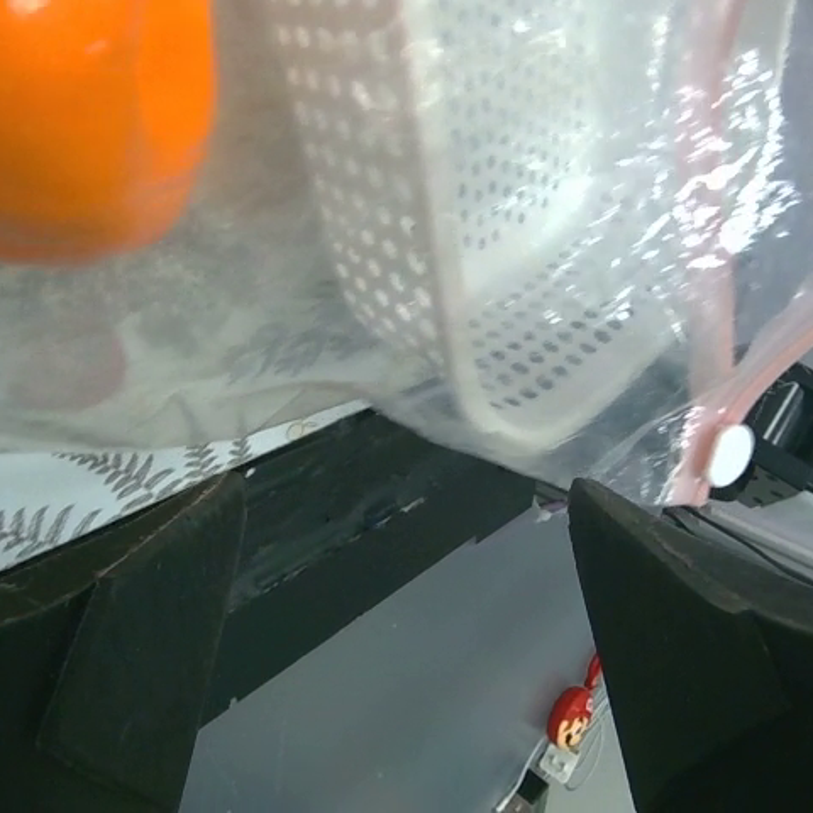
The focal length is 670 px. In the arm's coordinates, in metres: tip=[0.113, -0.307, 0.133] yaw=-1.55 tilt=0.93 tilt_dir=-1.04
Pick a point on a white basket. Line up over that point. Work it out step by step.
White basket: pixel (425, 207)
Spot straight below the gripper: (140, 363)
Error right in the image ≈ 0.038 m
Error up in the image ≈ 0.054 m
Image right, in the arm's axes = (cos(yaw), sin(yaw)) = (cos(-1.55), sin(-1.55)) = (0.021, -1.000)
Image up, in the arm's axes = (-sin(yaw), cos(yaw)) = (1.000, 0.021)
Move = error right · image right + error up · image up = 0.038 · (0.021, -1.000) + 0.054 · (1.000, 0.021) = (0.055, -0.037) m
New position = tip + move = (0.113, -0.307) + (0.055, -0.037) = (0.168, -0.344) m
Distance to move = √(0.055² + (-0.037)²) = 0.066 m
Already lined up (within 0.02 m)? 0.066 ≥ 0.02, so no
